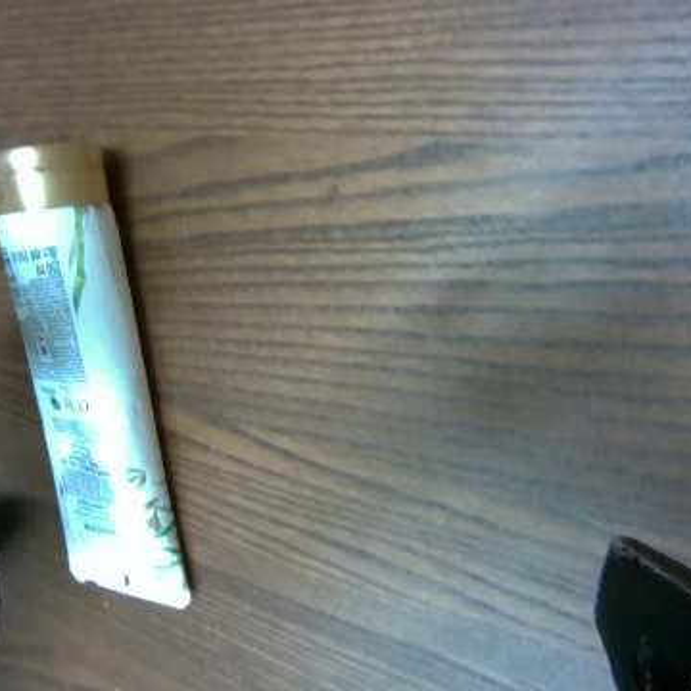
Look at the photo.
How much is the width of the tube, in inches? about 2.0 inches
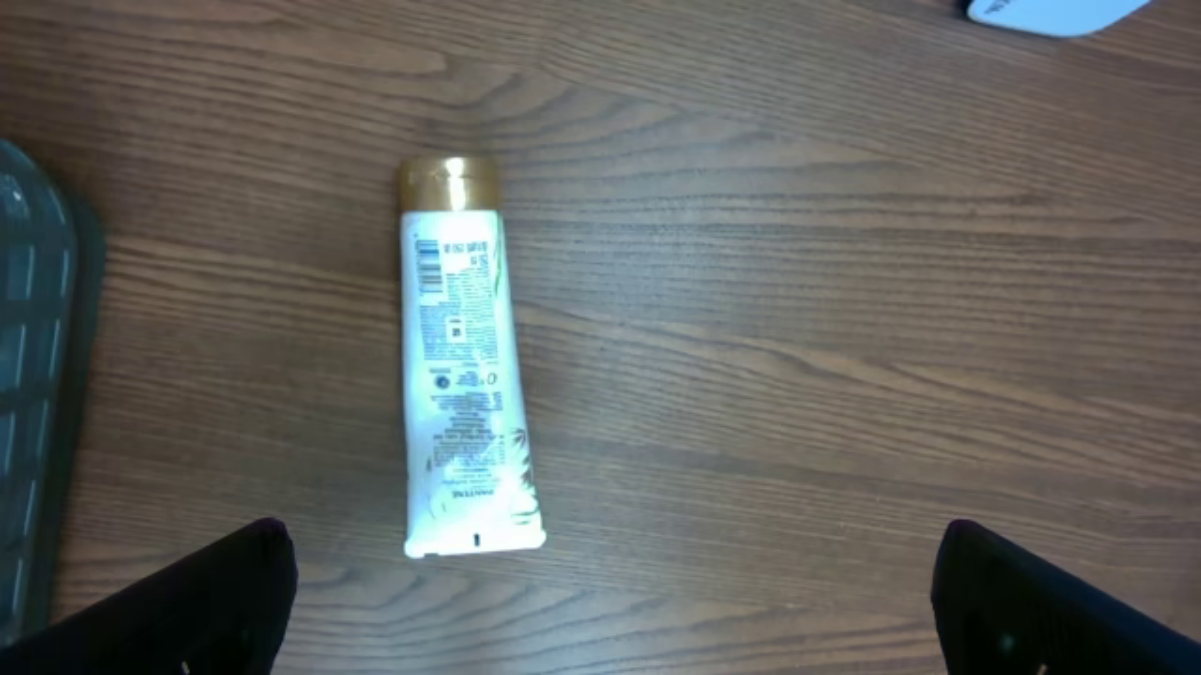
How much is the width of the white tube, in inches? about 2.2 inches
